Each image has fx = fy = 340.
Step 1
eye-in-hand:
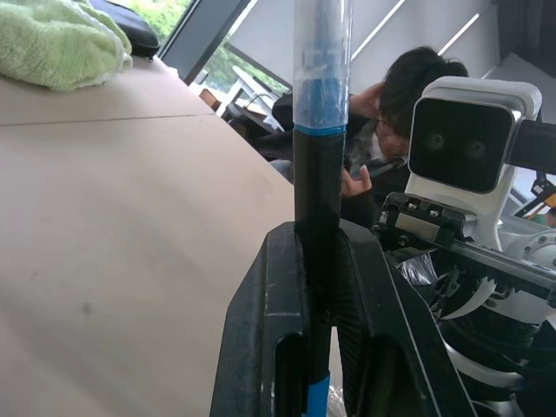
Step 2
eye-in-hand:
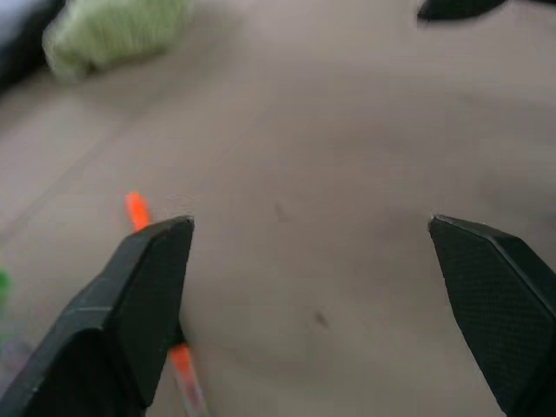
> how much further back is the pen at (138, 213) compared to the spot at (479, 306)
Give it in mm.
138
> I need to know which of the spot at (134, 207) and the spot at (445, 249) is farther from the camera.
spot at (134, 207)
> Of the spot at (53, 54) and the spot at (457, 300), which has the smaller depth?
spot at (457, 300)
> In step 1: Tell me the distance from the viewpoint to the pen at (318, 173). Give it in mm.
77
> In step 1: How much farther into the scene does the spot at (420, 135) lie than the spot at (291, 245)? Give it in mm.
76
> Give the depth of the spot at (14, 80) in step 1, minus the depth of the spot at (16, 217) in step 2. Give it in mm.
87
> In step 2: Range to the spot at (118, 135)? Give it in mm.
262
